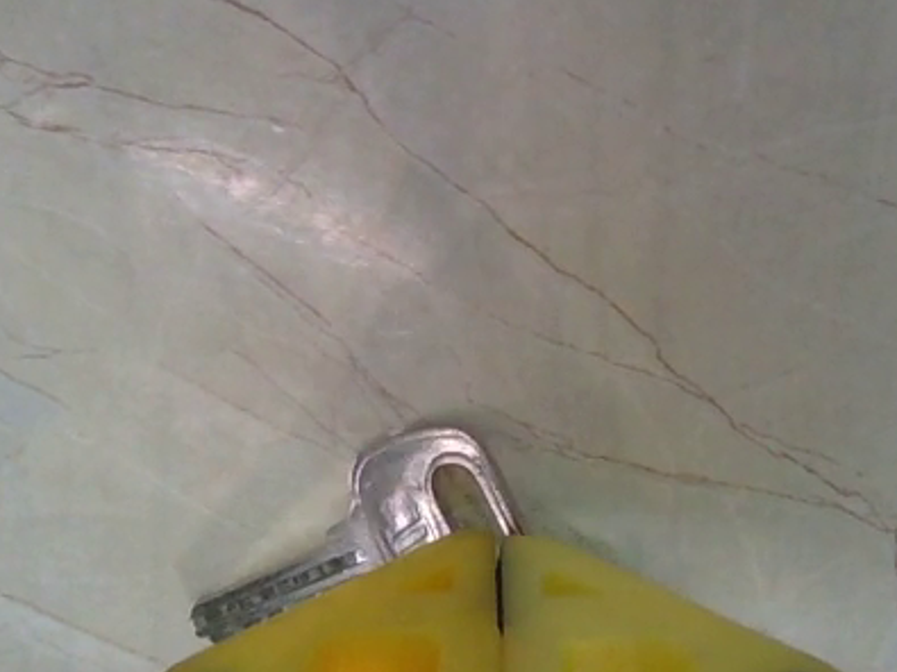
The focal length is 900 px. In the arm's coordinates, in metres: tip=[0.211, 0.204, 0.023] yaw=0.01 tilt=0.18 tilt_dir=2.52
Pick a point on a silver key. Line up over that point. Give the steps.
Silver key: at (400, 473)
Going straight down, the gripper lands at: (513, 511)
Error right in the picture ≈ -0.013 m
Error up in the picture ≈ 0.004 m
Picture right, in the arm's axes = (cos(yaw), sin(yaw)) = (cos(0.01), sin(0.01)) = (1.000, 0.010)
Picture up, in the arm's axes = (-sin(yaw), cos(yaw)) = (-0.010, 1.000)
Move = error right × picture right + error up × picture up = -0.013 × (1.000, 0.010) + 0.004 × (-0.010, 1.000) = (-0.013, 0.004) m
New position = tip + move = (0.211, 0.204) + (-0.013, 0.004) = (0.198, 0.208) m
Distance to move = √((-0.013)² + 0.004²) = 0.014 m
Lined up before moving (within 0.02 m)? 0.014 < 0.02, so yes
